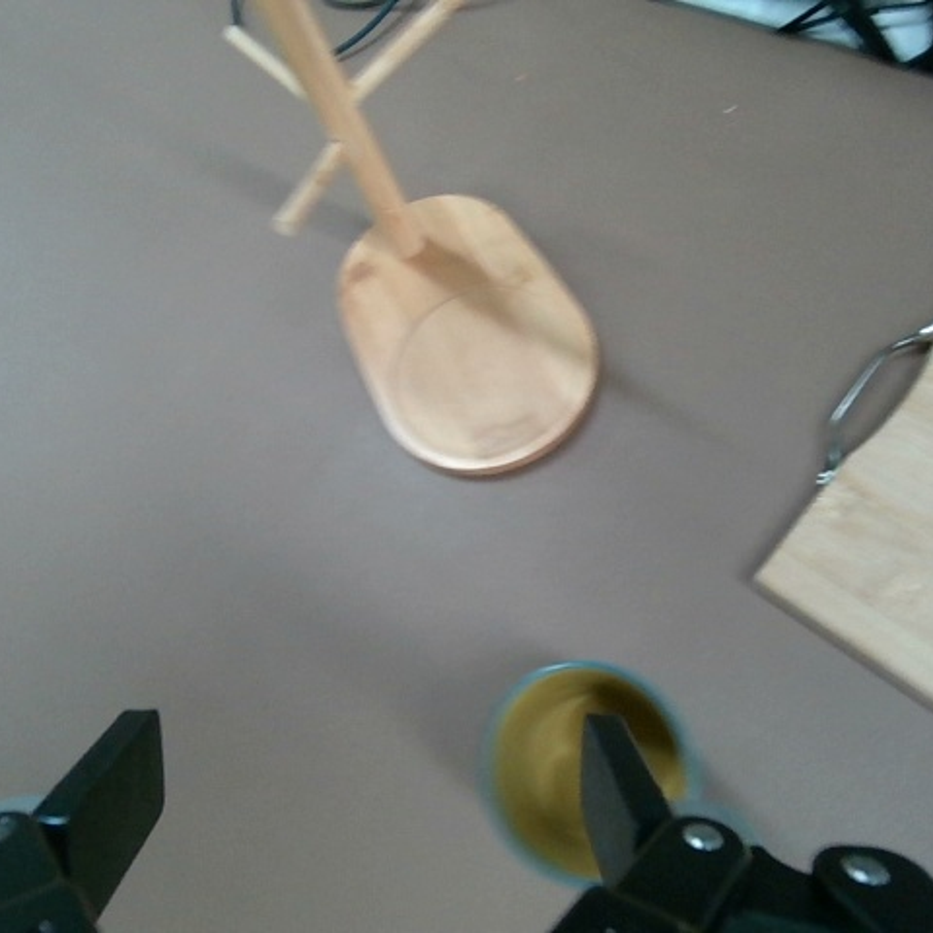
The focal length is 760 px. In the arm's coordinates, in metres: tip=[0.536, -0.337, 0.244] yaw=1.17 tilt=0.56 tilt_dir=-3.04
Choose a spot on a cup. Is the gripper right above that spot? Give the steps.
Cup: at (531, 749)
Where the gripper would land: (516, 773)
Error right in the image ≈ 0.006 m
Error up in the image ≈ 0.009 m
Image right, in the arm's axes = (cos(yaw), sin(yaw)) = (cos(1.17), sin(1.17)) = (0.390, 0.921)
Image up, in the arm's axes = (-sin(yaw), cos(yaw)) = (-0.921, 0.390)
Move = error right × image right + error up × image up = 0.006 × (0.390, 0.921) + 0.009 × (-0.921, 0.390) = (-0.006, 0.009) m
Goal = tip + move = (0.536, -0.337) + (-0.006, 0.009) = (0.530, -0.328) m
Distance to move = √((-0.006)² + 0.009²) = 0.011 m
Lined up (within 0.02 m)? 0.011 < 0.02, so yes
